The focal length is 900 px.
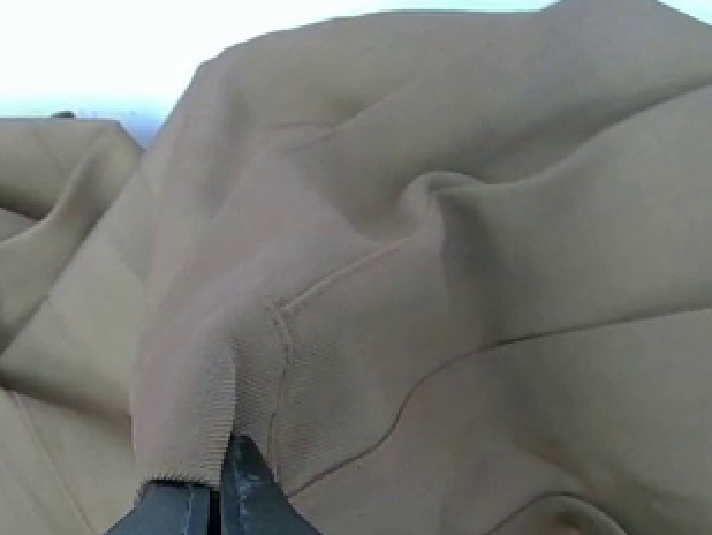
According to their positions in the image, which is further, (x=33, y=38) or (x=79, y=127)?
(x=33, y=38)

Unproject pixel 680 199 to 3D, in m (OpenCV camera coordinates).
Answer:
(0.085, -0.017, 0.256)

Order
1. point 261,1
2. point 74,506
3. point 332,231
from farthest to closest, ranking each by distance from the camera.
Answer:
point 261,1
point 74,506
point 332,231

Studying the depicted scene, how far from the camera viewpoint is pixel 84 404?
29.4 cm

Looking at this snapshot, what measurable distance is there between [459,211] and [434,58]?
0.179ft

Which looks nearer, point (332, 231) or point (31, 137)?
point (332, 231)

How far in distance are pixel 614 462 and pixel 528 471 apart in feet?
0.07

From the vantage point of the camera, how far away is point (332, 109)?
280mm

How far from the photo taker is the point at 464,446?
25.1 centimetres

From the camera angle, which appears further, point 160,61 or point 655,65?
point 160,61

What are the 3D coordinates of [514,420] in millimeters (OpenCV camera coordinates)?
(44, 44, 257)

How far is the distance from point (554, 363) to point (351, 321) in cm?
7.3

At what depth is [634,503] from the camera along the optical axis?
255mm

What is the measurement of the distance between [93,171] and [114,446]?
0.10m

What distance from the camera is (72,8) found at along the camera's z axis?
41.3cm

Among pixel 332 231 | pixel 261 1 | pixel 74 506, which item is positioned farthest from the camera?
pixel 261 1

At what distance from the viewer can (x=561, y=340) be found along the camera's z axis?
0.26 m

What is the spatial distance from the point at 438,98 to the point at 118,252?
0.372ft

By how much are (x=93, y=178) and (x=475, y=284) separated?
148mm

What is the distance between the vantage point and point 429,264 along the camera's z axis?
0.24m

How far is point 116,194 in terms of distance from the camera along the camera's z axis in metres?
0.32

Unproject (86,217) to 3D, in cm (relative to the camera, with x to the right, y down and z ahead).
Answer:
(-9.8, -1.7, 31.7)

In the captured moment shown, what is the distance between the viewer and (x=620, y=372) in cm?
25.3
